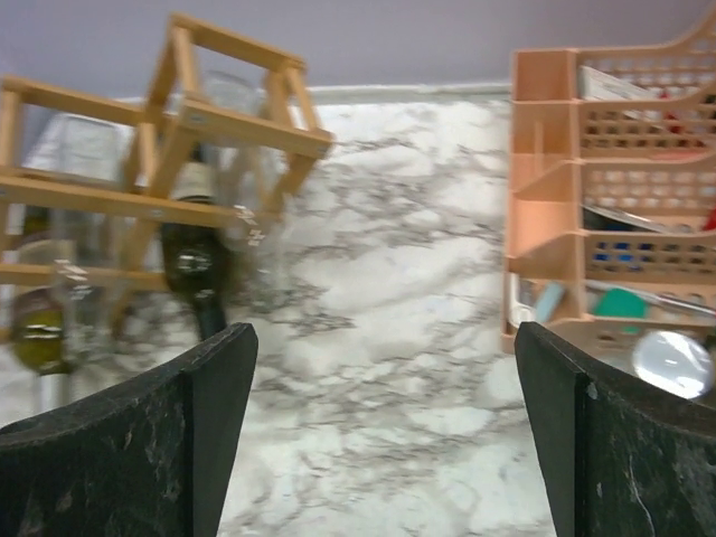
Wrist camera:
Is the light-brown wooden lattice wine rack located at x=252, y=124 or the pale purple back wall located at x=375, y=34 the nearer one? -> The light-brown wooden lattice wine rack
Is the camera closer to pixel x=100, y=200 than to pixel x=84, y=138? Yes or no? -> Yes
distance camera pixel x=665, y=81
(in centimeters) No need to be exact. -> Roughly 51 cm
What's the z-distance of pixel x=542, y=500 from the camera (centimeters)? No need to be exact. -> Roughly 39 cm
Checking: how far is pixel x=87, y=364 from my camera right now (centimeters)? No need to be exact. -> Roughly 56 cm
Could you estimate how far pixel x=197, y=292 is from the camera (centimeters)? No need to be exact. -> Roughly 46 cm
